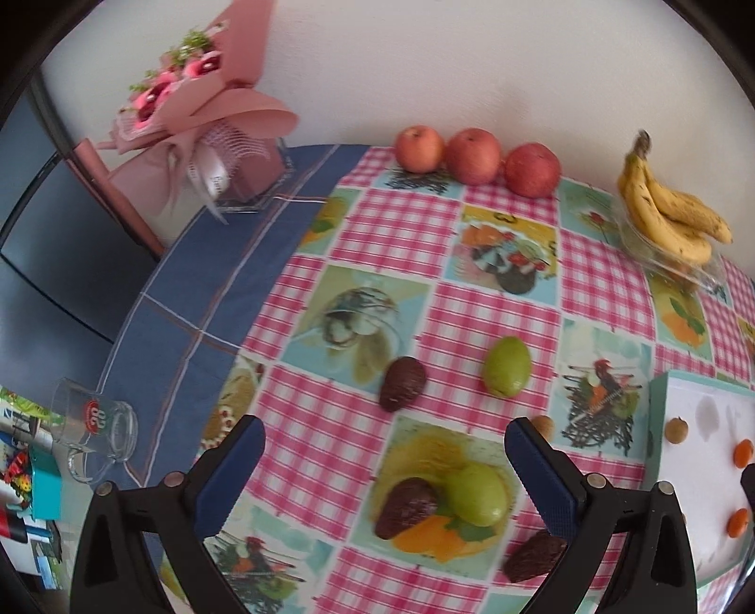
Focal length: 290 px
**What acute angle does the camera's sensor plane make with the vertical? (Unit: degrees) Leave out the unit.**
58

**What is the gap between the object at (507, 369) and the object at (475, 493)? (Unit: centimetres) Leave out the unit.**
5.1

